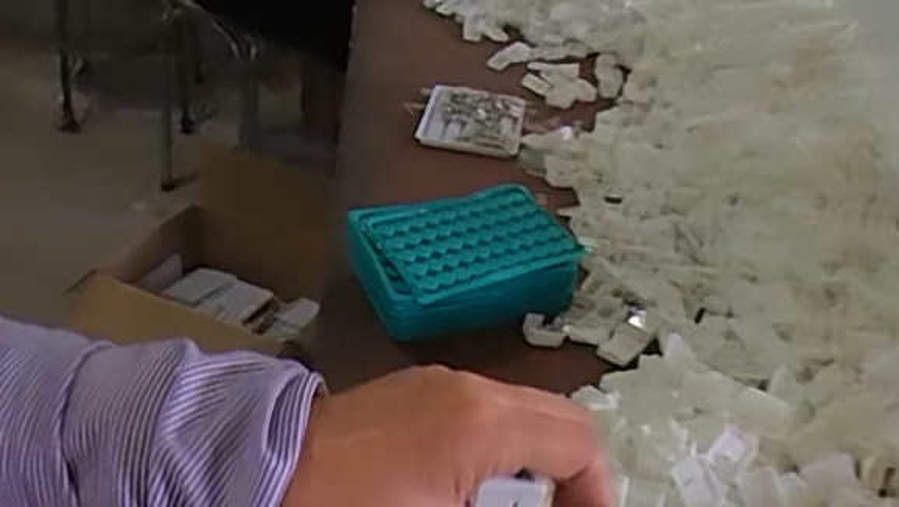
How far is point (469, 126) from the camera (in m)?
0.861
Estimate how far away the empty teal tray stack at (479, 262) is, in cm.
60.2
